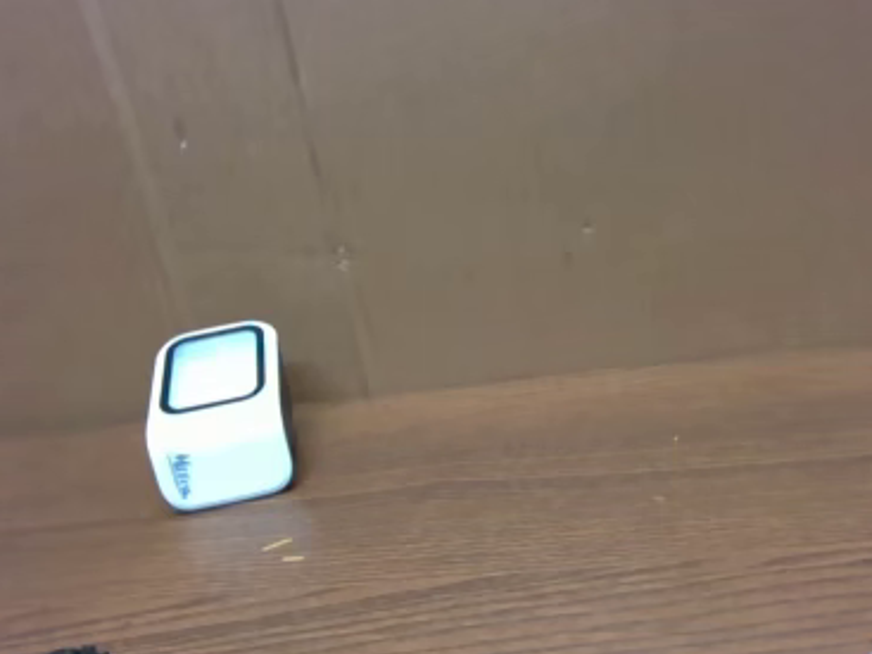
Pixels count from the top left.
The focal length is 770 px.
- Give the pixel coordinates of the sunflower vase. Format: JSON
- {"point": null}
